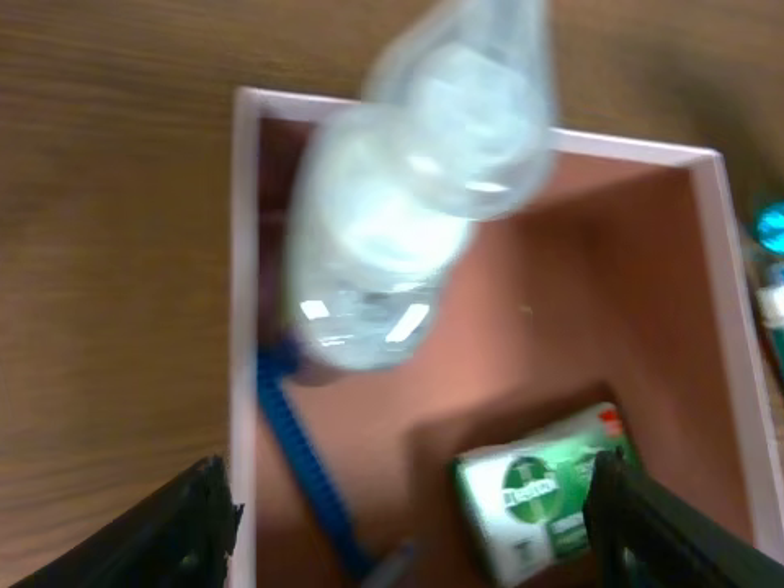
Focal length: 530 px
(1) How far left/right must the TCP travel to sit in line with the soap box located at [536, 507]? No need to be exact.
Solution: Right by 53 mm
(2) Where does the soap box lie vertically with respect to the gripper's line of approach, according to the wrist camera? No need to be exact.
Solution: Down by 111 mm
(3) I need the approach-axis distance from the fingertips to the soap box. No need to be exact.
Solution: Roughly 95 mm
